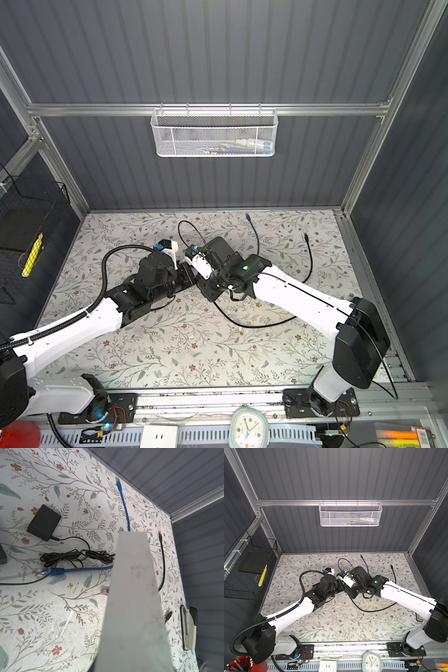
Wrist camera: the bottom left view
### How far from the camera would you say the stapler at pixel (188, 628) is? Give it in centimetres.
Roughly 50.1 cm

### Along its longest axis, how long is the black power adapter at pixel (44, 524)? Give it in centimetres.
Roughly 5.3 cm

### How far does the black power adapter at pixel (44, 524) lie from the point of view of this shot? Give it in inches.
Roughly 8.6 in

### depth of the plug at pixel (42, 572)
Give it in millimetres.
Roughly 214 mm

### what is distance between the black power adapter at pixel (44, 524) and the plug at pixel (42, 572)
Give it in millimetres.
Roughly 77 mm

